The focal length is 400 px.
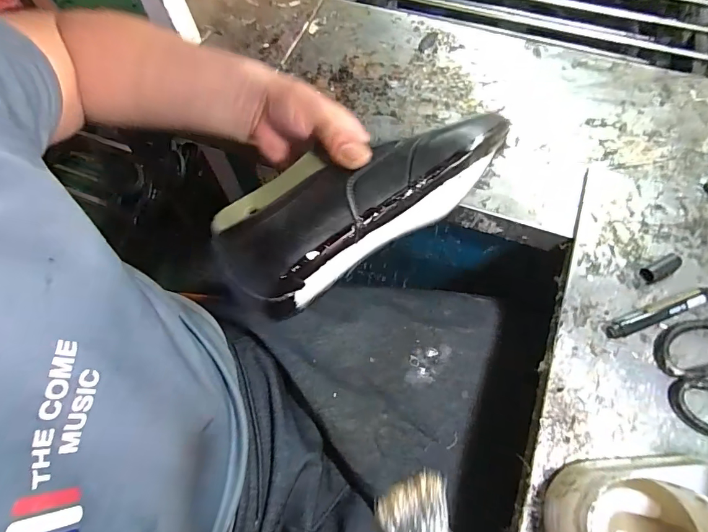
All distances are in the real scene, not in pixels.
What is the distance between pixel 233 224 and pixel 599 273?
37.6 cm

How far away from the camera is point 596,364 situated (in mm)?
393

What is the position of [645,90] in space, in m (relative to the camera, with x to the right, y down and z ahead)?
(0.377, -0.227, 0.537)

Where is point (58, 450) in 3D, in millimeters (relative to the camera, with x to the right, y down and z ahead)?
(-172, 107, 227)

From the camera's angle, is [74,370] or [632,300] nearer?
[74,370]

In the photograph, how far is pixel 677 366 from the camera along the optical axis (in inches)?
15.01

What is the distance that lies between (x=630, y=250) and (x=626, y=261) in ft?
0.05

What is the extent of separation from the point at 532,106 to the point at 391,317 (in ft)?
1.07

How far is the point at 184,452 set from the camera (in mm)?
303

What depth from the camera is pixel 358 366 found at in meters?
0.48

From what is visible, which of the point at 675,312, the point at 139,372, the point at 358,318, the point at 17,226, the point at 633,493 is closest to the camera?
the point at 17,226

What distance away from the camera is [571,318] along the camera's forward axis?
1.345 feet

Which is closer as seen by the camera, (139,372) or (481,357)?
(139,372)

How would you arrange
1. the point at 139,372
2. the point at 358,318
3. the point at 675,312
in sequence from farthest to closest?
the point at 358,318 → the point at 675,312 → the point at 139,372

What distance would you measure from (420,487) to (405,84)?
52.2 cm

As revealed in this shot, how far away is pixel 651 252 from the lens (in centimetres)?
43.5

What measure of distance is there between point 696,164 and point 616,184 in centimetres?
10.6

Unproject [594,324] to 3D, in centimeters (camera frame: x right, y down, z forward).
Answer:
(23.8, 5.9, 40.7)

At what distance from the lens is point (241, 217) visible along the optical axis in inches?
10.79

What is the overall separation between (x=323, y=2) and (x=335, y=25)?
0.06 meters

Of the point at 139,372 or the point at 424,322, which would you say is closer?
the point at 139,372

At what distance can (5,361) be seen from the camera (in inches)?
7.99

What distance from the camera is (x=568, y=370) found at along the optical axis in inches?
15.40
